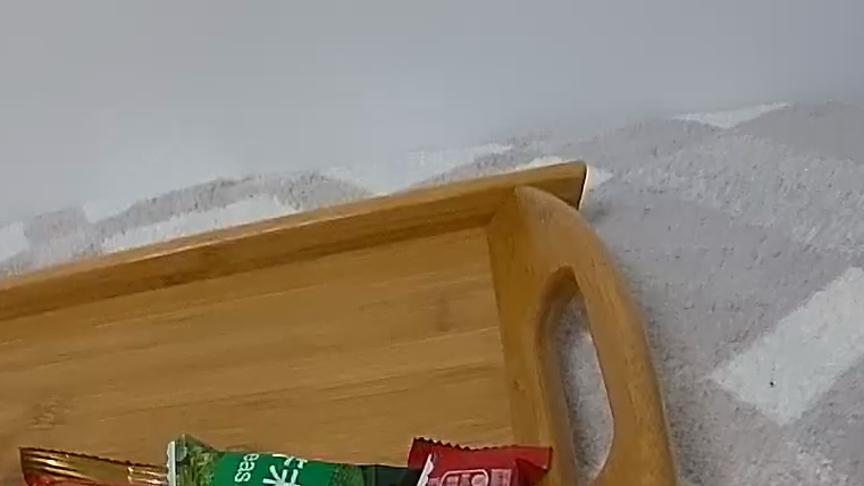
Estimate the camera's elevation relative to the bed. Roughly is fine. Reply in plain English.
The lens's height over the bed is 17 centimeters.

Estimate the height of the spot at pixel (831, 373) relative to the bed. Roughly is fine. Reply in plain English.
Measured up from the bed, the spot at pixel (831, 373) is at 0 centimeters.

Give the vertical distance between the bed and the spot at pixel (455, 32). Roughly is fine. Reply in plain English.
The spot at pixel (455, 32) is 5 centimeters above the bed.

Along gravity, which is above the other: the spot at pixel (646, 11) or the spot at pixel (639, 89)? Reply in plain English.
Of the spot at pixel (646, 11) and the spot at pixel (639, 89), the spot at pixel (646, 11) is higher.

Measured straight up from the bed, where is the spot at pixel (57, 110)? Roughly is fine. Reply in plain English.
Measured up from the bed, the spot at pixel (57, 110) is at 6 centimeters.

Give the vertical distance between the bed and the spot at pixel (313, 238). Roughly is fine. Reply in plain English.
Measured up from the bed, the spot at pixel (313, 238) is at 2 centimeters.

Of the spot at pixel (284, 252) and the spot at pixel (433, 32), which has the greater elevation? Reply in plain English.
The one that's higher is the spot at pixel (433, 32).

